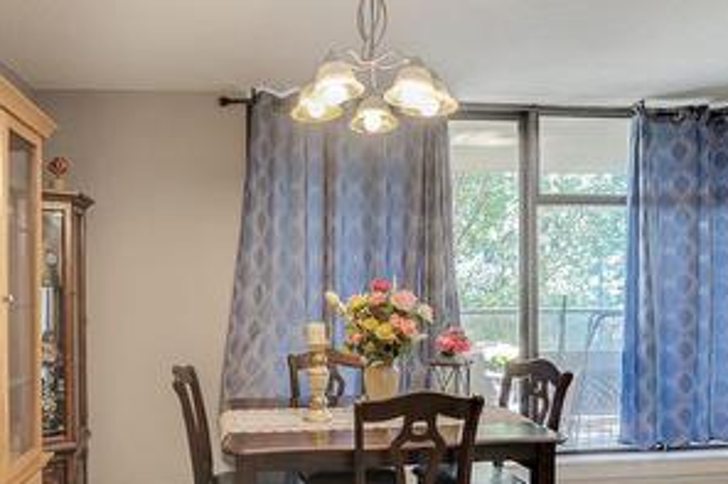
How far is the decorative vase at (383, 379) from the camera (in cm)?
300.2
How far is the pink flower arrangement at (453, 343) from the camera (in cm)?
306.2
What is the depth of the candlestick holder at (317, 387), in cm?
295.7
